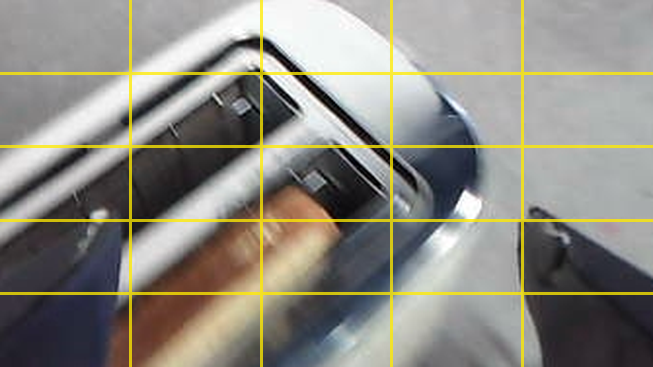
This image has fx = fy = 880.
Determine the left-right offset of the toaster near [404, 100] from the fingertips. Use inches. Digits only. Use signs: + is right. +1.4
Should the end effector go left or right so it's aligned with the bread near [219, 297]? left
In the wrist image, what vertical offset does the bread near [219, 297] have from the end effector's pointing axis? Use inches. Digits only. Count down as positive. +4.1
